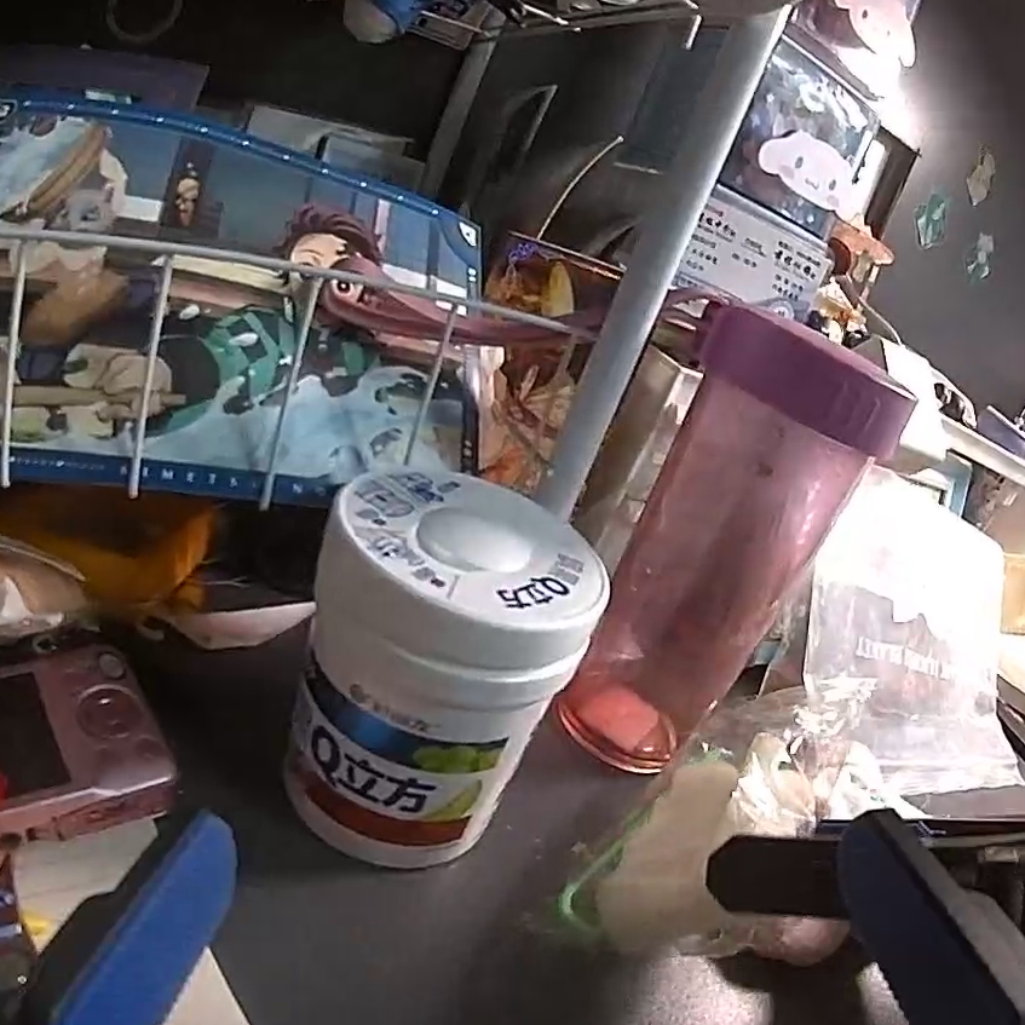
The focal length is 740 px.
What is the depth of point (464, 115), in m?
0.347
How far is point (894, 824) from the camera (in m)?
0.100
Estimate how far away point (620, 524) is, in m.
0.353
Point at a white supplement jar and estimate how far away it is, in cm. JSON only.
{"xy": [456, 598], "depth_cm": 15.7}
